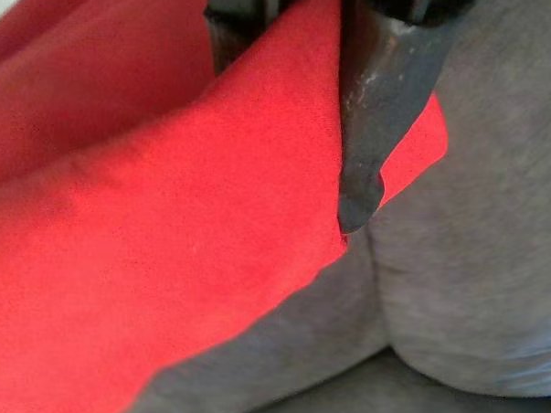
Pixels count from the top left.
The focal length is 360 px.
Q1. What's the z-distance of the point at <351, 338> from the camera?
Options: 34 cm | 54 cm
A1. 54 cm

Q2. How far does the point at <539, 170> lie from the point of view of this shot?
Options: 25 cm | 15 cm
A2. 25 cm

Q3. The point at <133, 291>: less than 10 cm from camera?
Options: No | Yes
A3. Yes

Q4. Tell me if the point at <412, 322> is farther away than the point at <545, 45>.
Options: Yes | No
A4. Yes

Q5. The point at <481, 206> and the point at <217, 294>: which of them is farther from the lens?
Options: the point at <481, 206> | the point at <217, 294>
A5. the point at <481, 206>

